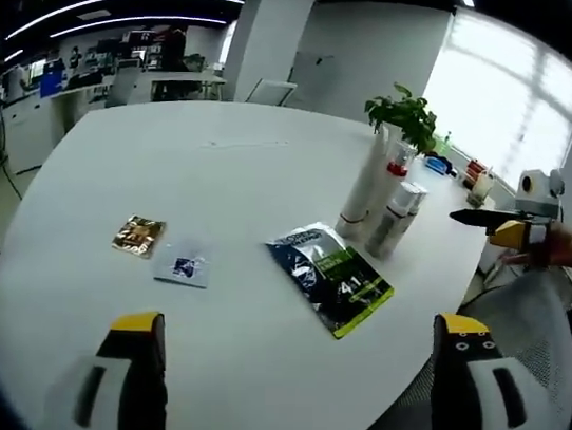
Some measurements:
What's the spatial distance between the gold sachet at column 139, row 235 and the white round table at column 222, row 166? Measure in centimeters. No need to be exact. Around 24 cm.
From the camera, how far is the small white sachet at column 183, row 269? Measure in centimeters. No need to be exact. Around 23 cm.
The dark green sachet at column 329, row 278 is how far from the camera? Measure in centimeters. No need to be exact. Around 27 cm.
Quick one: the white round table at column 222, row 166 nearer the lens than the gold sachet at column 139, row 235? No.
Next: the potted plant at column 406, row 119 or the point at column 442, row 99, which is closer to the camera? The potted plant at column 406, row 119.
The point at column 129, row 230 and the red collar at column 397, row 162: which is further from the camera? The red collar at column 397, row 162.
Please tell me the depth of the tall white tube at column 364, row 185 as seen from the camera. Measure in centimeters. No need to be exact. Around 29 cm.
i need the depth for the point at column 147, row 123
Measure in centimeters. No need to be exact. Around 57 cm.
